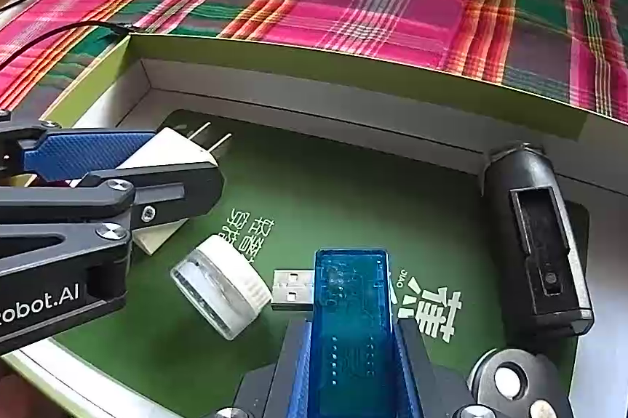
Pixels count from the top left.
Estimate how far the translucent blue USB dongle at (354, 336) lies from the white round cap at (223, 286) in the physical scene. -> 1.5 in.
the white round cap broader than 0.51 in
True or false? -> True.
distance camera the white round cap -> 4.6 in.
